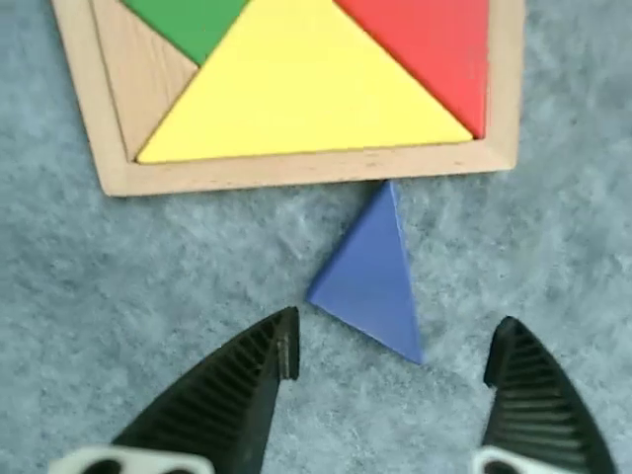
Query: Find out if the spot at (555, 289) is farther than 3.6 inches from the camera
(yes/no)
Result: yes
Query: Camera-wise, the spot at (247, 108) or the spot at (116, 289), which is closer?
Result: spot at (247, 108)
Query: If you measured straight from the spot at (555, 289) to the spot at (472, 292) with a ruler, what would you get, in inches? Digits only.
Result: 1
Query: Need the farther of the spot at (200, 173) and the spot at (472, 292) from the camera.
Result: spot at (472, 292)
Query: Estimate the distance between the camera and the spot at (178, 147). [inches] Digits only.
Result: 5
